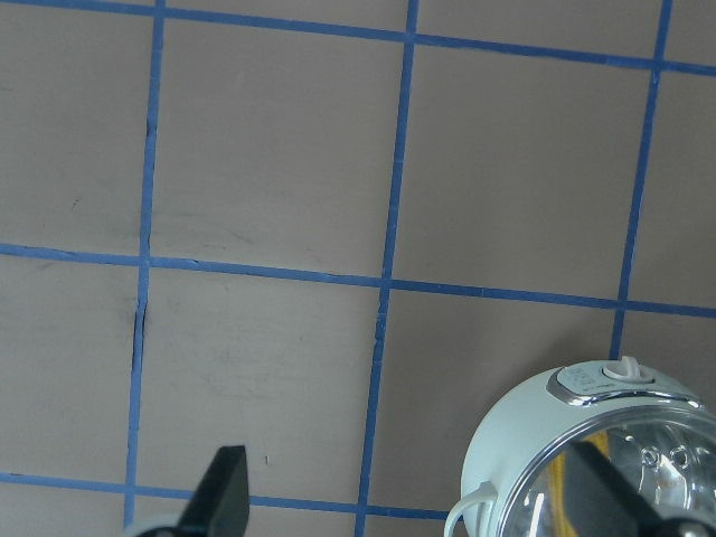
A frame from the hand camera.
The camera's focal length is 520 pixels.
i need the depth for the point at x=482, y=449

Approximately 476 mm

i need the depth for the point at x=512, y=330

Approximately 526 mm

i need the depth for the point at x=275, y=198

Approximately 510 mm

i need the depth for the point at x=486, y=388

Approximately 531 mm

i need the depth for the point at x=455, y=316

Approximately 524 mm

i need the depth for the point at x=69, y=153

Approximately 502 mm

